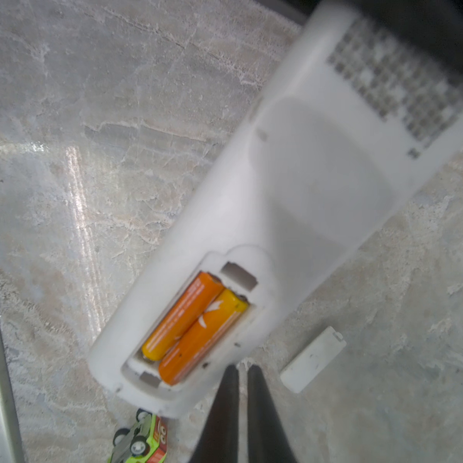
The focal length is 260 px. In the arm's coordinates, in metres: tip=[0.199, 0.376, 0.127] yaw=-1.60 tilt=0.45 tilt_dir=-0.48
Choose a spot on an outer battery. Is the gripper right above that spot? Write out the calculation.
Outer battery: pixel (207, 286)
Going straight down, the gripper lands at: (210, 290)
Error right in the picture ≈ -0.012 m
Error up in the picture ≈ 0.036 m
Picture right, in the arm's axes = (cos(yaw), sin(yaw)) = (cos(-1.60), sin(-1.60)) = (-0.029, -1.000)
Picture up, in the arm's axes = (-sin(yaw), cos(yaw)) = (1.000, -0.029)
Move = error right · picture right + error up · picture up = -0.012 · (-0.029, -1.000) + 0.036 · (1.000, -0.029) = (0.036, 0.011) m
New position = tip + move = (0.199, 0.376) + (0.036, 0.011) = (0.235, 0.387) m
Distance to move = √(0.036² + 0.011²) = 0.038 m
Lined up (within 0.02 m)? 0.038 ≥ 0.02, so no
